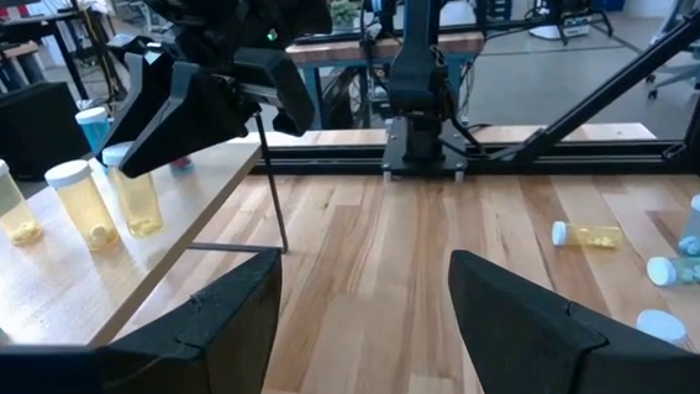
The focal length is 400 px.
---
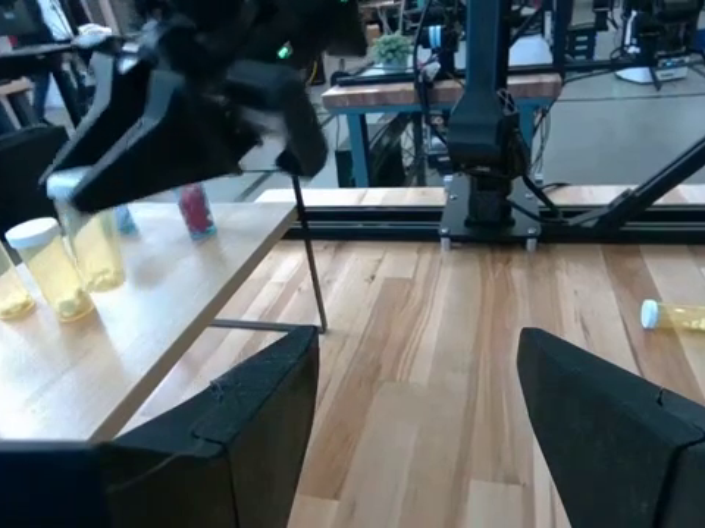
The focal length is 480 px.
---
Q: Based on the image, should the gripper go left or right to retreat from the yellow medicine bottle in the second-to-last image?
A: right
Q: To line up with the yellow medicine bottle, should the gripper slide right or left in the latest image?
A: right
